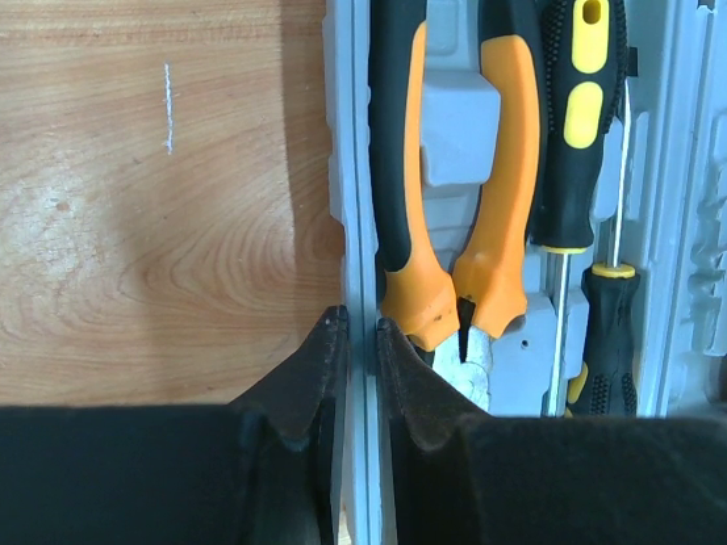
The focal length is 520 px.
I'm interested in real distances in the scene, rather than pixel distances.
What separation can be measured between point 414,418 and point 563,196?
0.352ft

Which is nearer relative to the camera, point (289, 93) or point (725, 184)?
point (289, 93)

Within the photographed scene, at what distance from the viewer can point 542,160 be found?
0.15m

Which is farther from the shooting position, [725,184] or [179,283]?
[725,184]

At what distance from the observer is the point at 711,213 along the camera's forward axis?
0.664 ft

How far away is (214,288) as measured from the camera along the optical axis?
149mm

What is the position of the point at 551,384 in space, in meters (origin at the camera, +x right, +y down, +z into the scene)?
(0.067, 0.040, 0.182)

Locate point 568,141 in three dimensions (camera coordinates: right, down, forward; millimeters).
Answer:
(61, -39, 152)

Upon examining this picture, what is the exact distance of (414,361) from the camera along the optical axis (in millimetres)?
106

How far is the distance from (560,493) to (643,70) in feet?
0.57

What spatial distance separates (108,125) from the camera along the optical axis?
0.13m

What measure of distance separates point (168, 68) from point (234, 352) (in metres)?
0.08

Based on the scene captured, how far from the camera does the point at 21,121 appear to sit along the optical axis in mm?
122

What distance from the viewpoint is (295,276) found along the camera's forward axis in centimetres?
15.7

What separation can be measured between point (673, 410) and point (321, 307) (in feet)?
0.58

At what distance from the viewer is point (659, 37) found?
6.30 inches
